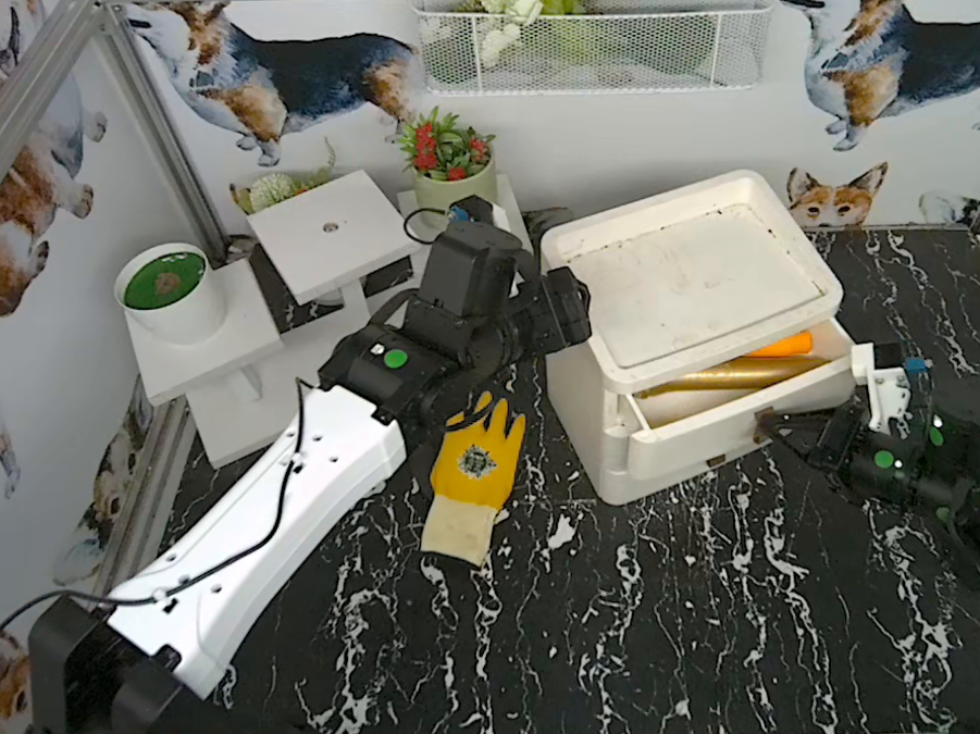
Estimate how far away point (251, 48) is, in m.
1.016
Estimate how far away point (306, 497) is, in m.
0.471
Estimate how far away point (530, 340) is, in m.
0.682
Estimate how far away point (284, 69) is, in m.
1.047
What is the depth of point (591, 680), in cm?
83.5
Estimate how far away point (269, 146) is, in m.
1.144
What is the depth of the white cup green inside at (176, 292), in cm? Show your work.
Real size ~ 9.8 cm
Opposite edges: (142, 326), (210, 258)
Apparent size = sqrt((210 - 142)**2 + (326 - 258)**2) = 96 px
Focal length ~ 810 px
Depth = focal length * real size / apparent size = 810 * 9.8 / 96 = 82.7 cm
